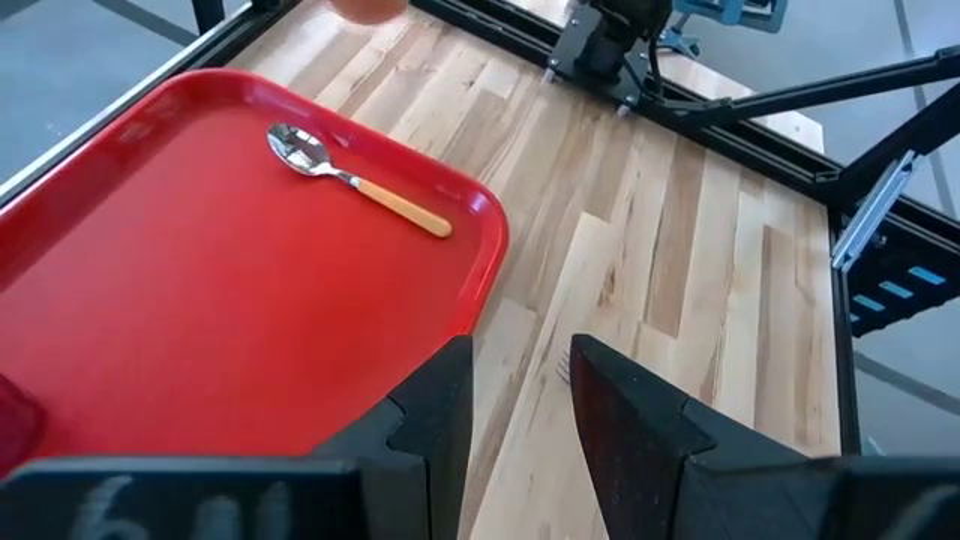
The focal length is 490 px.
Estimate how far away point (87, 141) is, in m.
0.396
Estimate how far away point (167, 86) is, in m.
0.440
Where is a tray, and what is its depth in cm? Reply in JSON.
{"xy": [228, 300], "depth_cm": 38.5}
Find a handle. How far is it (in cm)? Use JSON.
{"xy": [422, 216], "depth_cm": 46.2}
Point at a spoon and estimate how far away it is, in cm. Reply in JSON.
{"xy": [297, 147], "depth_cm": 45.7}
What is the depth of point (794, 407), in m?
0.481
